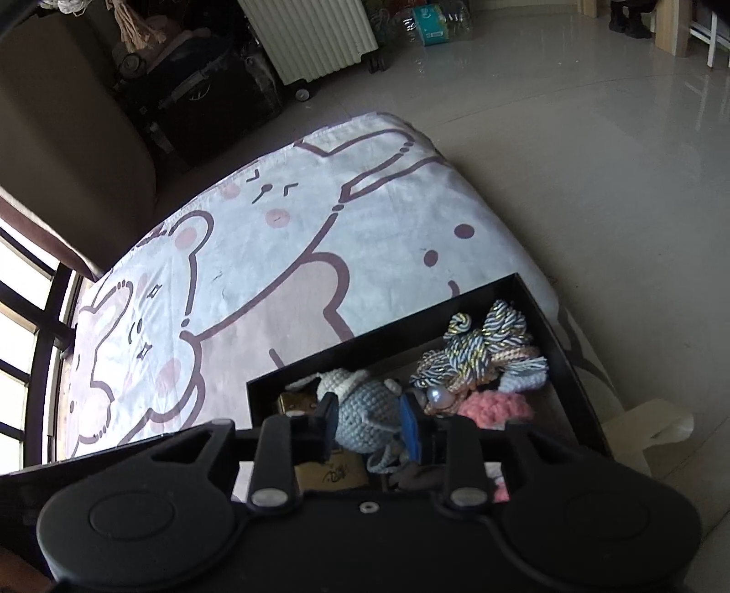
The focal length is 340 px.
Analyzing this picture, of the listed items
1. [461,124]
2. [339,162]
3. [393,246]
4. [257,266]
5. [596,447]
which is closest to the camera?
[596,447]

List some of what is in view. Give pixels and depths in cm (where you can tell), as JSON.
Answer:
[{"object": "black box", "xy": [553, 349], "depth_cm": 18.4}, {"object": "crocheted doll", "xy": [365, 411], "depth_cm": 20.0}, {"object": "clear bead", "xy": [438, 399]}, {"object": "floor", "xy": [593, 160], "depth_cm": 52.2}]

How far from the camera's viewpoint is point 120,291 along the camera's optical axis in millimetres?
478

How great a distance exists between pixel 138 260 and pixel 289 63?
32.83 inches

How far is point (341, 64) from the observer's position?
905 millimetres

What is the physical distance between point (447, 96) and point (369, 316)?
764mm

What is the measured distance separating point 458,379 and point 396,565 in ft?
0.590

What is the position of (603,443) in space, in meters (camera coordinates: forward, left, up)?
(0.143, -0.125, -0.068)

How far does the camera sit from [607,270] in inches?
16.63

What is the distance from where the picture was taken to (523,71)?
0.742 meters

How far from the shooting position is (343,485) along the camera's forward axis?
206 mm

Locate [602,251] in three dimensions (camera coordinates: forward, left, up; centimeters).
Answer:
(43.8, -36.3, 10.3)

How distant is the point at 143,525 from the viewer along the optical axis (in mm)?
41

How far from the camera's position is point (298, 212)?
1.318ft

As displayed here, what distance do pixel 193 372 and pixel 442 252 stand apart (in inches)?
11.44

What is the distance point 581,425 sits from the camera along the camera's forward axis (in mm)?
170

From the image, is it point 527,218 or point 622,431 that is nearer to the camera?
point 622,431

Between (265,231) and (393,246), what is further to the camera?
(265,231)
